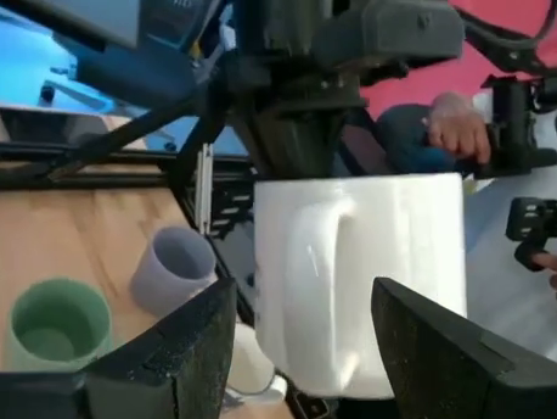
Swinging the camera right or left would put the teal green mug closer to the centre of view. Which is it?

Left

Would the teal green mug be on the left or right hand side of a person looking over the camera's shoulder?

Left

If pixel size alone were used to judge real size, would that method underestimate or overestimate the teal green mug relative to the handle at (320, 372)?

Underestimate

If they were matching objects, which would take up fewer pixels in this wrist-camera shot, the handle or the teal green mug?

The teal green mug

